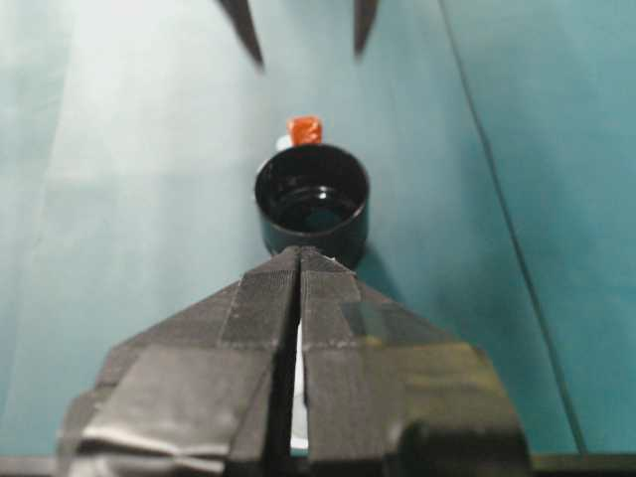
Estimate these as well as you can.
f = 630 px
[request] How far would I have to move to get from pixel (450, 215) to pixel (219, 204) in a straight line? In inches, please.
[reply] 6.6 in
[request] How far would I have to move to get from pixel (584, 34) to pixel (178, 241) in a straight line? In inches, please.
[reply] 15.7 in
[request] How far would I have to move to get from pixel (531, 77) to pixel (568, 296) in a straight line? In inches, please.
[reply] 8.4 in
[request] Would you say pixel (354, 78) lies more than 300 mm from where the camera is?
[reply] Yes
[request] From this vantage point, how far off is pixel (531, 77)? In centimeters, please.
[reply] 52.1 cm
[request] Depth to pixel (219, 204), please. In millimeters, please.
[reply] 458 mm
